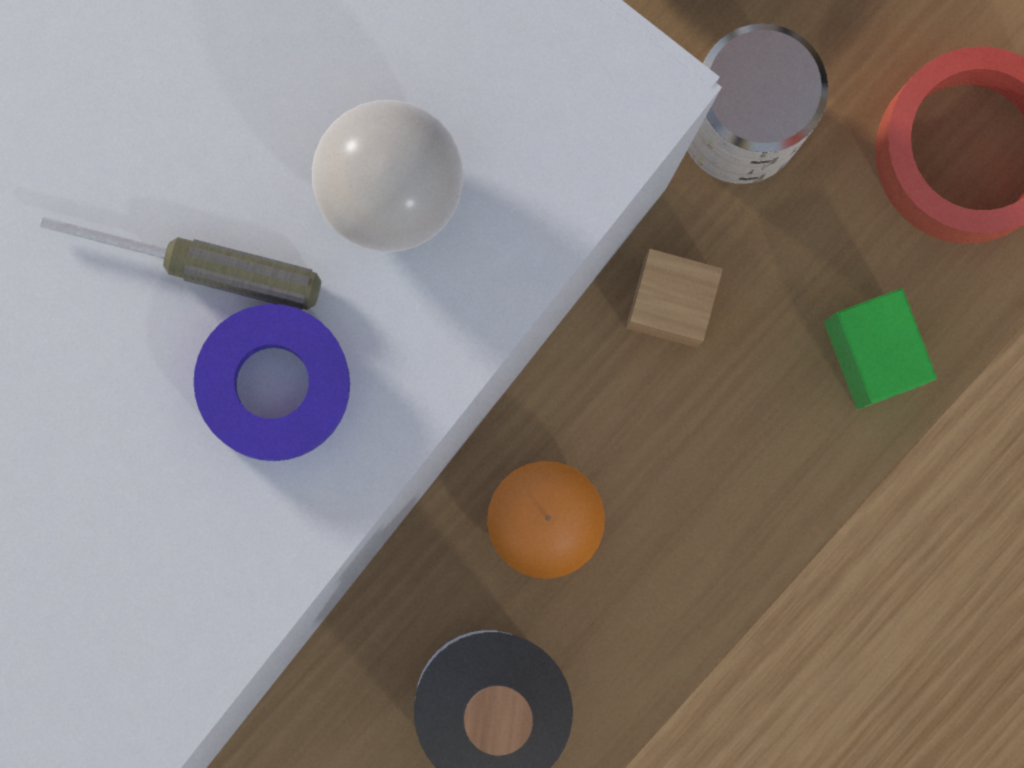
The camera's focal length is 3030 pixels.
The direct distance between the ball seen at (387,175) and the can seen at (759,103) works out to 33 cm.
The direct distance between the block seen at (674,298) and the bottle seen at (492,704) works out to 35 cm.
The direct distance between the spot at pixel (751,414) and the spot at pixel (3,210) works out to 49 cm.
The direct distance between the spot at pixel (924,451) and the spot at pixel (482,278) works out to 125 cm.
